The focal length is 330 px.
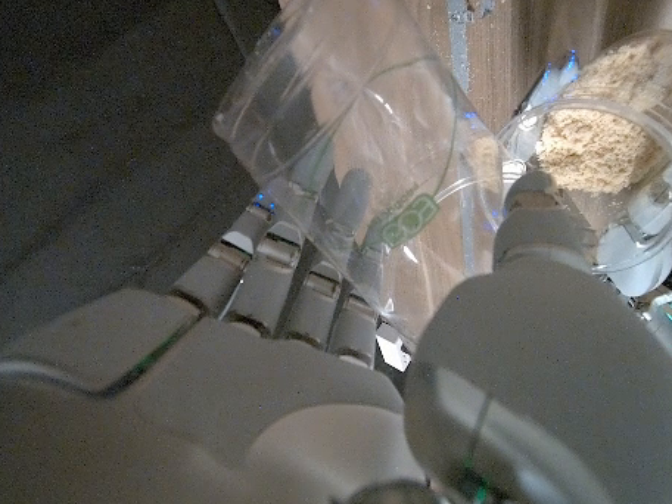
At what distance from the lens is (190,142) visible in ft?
1.464

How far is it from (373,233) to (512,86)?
35.2cm

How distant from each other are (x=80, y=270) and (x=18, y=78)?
18.4 centimetres

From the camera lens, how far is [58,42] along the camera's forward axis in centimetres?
33.8

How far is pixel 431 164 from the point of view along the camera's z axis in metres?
0.108

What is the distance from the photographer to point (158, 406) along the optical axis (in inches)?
2.13

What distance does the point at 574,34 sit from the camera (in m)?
0.310

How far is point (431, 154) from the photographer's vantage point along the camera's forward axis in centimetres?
10.7

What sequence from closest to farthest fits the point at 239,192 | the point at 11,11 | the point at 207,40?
the point at 11,11 < the point at 207,40 < the point at 239,192

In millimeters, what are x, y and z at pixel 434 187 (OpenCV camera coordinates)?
(33, -20, 111)

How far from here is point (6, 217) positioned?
0.333 meters

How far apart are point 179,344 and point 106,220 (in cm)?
41.1

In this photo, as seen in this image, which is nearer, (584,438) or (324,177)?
(584,438)

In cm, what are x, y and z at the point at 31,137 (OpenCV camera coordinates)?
(-30.6, -10.6, 33.7)

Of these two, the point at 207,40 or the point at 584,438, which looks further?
the point at 207,40

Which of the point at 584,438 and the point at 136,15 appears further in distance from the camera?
the point at 136,15

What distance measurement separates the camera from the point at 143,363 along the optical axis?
60 mm

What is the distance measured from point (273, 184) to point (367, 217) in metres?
0.033

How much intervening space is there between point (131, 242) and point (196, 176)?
0.381ft

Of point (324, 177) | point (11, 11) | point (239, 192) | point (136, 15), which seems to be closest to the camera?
point (324, 177)

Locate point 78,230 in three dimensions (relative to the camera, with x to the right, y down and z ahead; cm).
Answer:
(-29.3, -2.2, 37.7)

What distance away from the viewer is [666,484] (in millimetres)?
39
